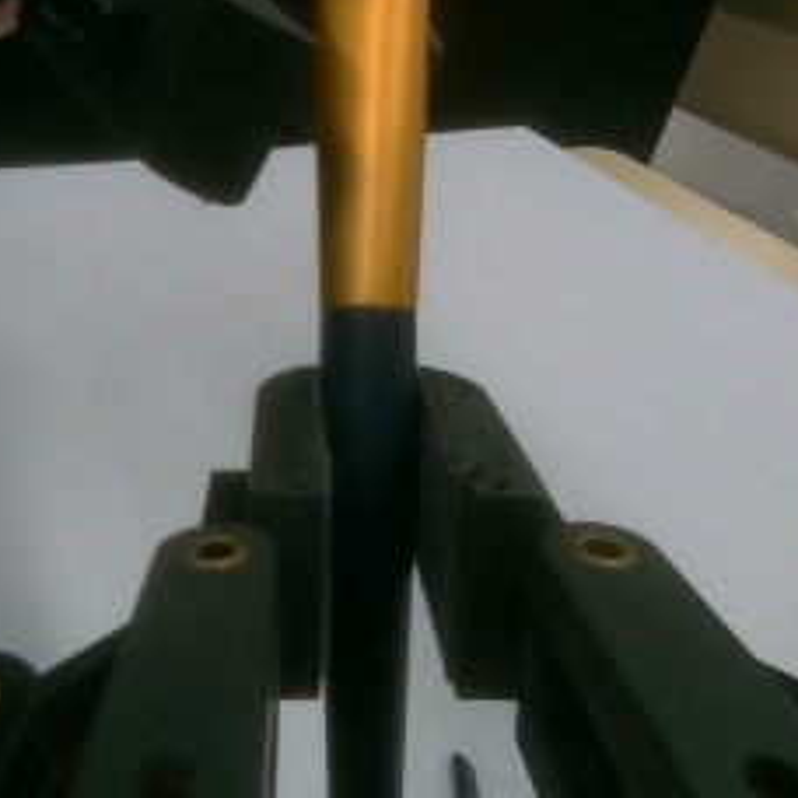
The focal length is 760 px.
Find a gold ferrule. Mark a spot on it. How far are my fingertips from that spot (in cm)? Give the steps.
Where the fingertips would meet: pixel (353, 422), depth ≈ 11.2 cm
Gold ferrule: pixel (369, 152), depth ≈ 8.7 cm
Ahead = object depth − fingertip depth = 8.7 − 11.2 = -2.5 cm
Right of the fingertips ≈ 0.0 cm
Down from the fingertips ≈ -3.2 cm
Distance = √(ahead² + right² + down²) = √((-2.5)² + 0.0² + (-3.2)²) = 4.1 cm
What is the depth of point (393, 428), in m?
0.088
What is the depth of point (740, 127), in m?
1.613
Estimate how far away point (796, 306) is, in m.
0.419
